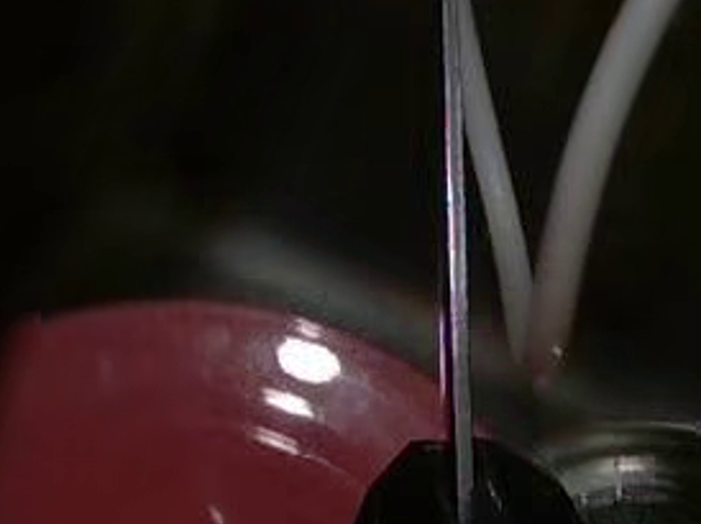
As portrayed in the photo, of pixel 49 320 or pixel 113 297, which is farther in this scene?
pixel 113 297

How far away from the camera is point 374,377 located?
31.9cm

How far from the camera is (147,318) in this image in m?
0.313

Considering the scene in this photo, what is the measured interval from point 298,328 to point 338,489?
53 millimetres

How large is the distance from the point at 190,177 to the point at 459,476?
329 mm

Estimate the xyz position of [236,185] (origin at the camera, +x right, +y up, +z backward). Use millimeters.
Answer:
(-45, 31, -409)

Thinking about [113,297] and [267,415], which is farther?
[113,297]

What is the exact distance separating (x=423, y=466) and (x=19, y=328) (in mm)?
239

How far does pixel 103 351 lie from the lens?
30.7cm

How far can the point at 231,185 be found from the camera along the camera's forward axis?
409 millimetres

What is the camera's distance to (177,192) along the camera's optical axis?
16.04 inches

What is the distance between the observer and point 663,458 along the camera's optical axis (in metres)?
0.353

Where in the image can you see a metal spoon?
(451, 154)

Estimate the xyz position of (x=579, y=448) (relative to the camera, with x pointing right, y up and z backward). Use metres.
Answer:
(0.079, -0.064, -0.352)

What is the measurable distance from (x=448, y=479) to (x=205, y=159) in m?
0.325

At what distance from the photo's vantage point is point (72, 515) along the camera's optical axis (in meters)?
0.275

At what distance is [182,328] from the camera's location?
0.314 metres
